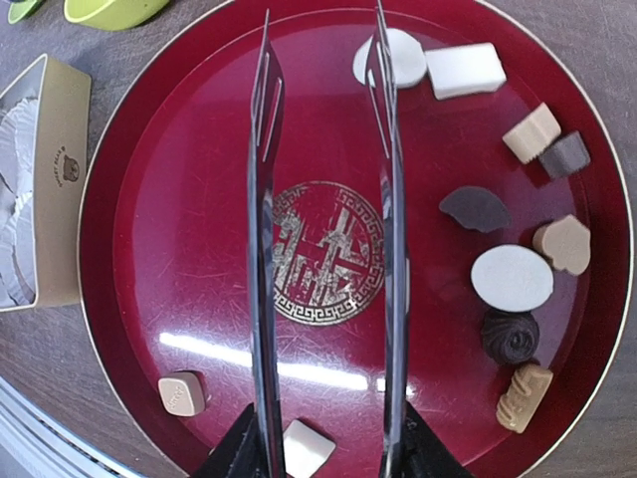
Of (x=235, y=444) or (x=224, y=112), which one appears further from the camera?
(x=224, y=112)

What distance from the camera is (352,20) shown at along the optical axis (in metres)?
0.163

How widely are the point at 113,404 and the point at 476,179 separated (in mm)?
282

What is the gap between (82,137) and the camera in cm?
20.6

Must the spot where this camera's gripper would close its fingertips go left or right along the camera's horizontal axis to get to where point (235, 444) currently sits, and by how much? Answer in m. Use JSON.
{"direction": "left", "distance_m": 0.022}

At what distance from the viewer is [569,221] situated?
0.397 ft

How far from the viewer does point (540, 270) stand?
125mm

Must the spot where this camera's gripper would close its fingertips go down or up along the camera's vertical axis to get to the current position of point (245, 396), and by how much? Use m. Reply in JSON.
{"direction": "down", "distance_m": 0.034}

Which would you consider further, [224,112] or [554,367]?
[224,112]

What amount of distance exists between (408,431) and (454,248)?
97mm

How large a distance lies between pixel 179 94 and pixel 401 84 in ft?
0.445

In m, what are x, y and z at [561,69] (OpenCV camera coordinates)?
(0.110, -0.077, 0.115)

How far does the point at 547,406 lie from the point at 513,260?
80mm

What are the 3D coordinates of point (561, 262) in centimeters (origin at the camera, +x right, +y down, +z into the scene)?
(10.4, 1.1, 12.2)

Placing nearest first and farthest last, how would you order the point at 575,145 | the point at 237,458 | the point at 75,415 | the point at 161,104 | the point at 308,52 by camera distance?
the point at 237,458, the point at 575,145, the point at 308,52, the point at 161,104, the point at 75,415

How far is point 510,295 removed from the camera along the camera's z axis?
126mm

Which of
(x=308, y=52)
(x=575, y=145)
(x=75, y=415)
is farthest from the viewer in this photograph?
(x=75, y=415)

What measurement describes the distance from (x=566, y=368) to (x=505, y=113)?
131 millimetres

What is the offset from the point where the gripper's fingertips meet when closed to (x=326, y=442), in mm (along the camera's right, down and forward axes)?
(0, 53, 62)

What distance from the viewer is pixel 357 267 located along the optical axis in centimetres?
15.8

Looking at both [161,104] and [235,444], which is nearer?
[235,444]

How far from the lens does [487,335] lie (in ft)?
0.447

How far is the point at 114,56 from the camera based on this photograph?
211mm

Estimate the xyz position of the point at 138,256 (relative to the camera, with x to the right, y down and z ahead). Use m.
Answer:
(-0.115, 0.013, 0.190)

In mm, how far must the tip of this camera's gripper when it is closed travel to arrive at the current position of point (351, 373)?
67

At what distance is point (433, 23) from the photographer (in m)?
0.151
